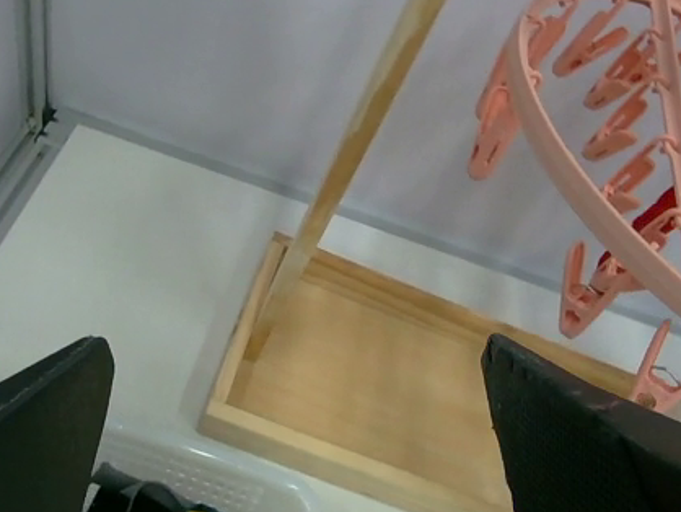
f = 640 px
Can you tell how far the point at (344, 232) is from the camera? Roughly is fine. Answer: 83 cm
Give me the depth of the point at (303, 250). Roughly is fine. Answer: 52 cm
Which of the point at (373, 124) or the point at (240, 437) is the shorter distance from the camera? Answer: the point at (373, 124)
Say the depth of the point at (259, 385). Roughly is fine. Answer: 65 cm
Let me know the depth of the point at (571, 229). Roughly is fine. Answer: 85 cm
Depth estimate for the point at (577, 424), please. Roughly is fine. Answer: 10 cm
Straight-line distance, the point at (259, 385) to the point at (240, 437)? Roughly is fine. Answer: 7 cm
